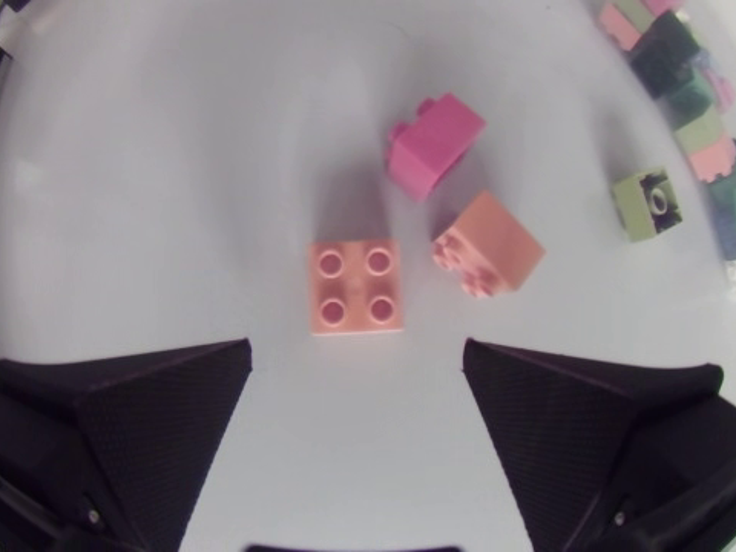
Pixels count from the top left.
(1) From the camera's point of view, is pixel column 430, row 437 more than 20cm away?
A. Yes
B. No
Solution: B. No
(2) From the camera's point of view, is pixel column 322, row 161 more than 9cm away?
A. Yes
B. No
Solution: A. Yes
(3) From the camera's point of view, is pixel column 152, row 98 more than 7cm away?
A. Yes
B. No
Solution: A. Yes
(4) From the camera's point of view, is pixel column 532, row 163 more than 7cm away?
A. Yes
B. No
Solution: A. Yes
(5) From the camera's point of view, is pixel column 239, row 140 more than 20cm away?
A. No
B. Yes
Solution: A. No
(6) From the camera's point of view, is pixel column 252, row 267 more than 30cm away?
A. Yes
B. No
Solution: B. No
